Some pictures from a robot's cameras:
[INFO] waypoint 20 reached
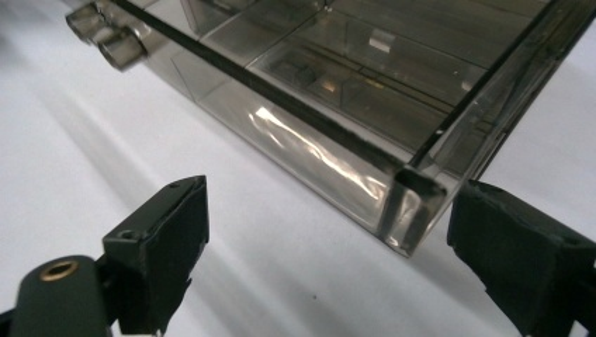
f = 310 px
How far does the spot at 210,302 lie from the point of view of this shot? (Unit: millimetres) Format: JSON {"answer_mm": 128}
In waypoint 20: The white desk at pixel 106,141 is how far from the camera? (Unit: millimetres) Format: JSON {"answer_mm": 188}
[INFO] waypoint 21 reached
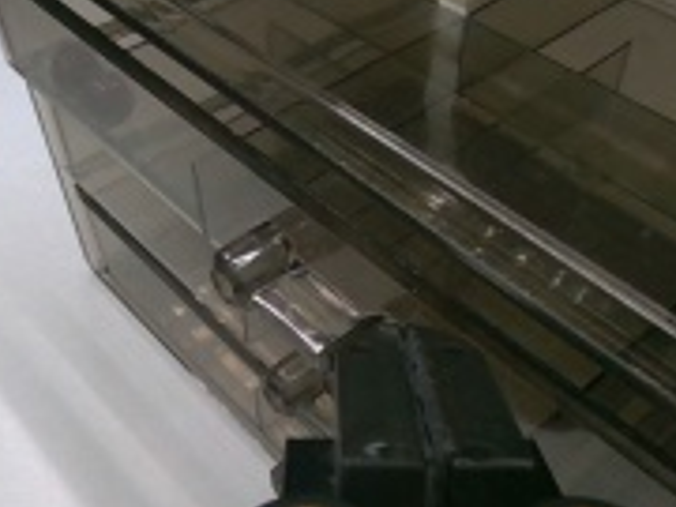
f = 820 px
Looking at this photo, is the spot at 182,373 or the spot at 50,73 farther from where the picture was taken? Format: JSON {"answer": "spot at 182,373"}
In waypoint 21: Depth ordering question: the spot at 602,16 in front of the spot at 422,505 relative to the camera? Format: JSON {"answer": false}
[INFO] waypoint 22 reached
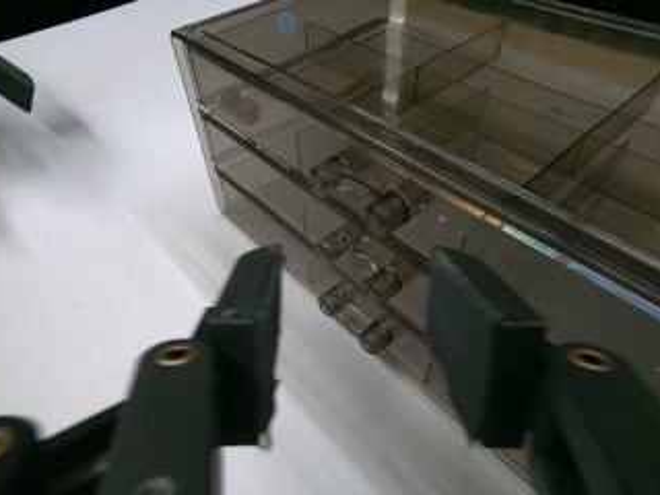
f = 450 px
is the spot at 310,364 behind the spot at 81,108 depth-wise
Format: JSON {"answer": false}
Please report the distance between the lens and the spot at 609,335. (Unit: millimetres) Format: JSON {"answer_mm": 88}
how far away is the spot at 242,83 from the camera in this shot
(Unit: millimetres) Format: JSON {"answer_mm": 169}
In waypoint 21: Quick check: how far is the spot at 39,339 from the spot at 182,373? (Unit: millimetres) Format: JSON {"answer_mm": 44}
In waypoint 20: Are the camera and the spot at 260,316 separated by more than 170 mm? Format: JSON {"answer": false}
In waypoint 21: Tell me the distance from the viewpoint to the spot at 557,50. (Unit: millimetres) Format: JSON {"answer_mm": 230}
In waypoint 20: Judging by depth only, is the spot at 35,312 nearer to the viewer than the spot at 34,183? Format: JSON {"answer": true}
